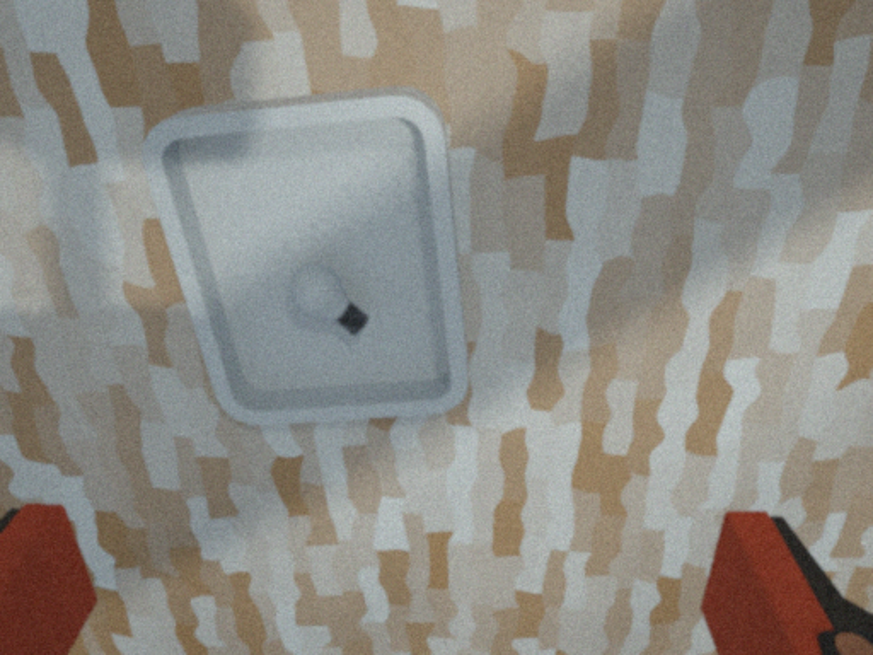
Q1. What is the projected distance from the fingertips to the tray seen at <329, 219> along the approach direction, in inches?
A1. 7.7in

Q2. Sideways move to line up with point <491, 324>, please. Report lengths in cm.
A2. right by 2.9cm

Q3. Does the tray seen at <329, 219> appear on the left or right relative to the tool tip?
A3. left

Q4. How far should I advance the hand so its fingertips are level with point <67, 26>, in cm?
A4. 20.0cm

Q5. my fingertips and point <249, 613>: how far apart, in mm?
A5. 355mm

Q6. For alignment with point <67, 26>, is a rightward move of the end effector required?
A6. no

